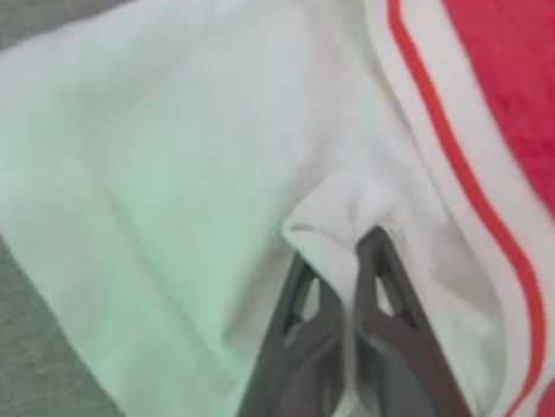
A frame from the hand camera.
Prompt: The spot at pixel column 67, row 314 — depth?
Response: 4.7 inches

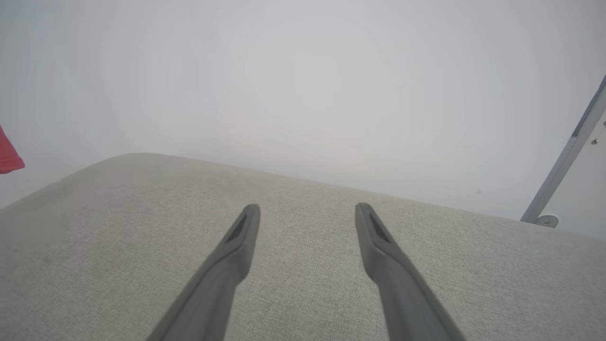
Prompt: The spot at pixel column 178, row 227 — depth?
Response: 12.7 inches

